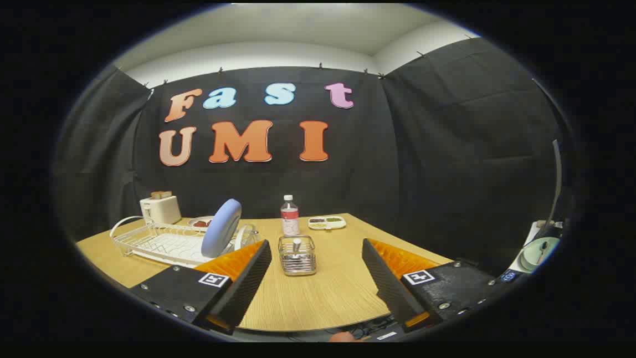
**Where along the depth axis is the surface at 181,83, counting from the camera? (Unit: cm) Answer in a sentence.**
Relative to the camera, the surface at 181,83 sits at a depth of 74.0 cm.

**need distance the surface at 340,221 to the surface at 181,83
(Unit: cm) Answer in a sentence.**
A string stretched from the surface at 340,221 to the surface at 181,83 would measure 130.8 cm.

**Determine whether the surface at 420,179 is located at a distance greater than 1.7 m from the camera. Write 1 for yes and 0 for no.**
0

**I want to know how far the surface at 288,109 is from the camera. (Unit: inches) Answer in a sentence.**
The surface at 288,109 appears at a camera distance of 35.3 in.

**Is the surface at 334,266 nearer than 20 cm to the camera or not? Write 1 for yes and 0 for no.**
0

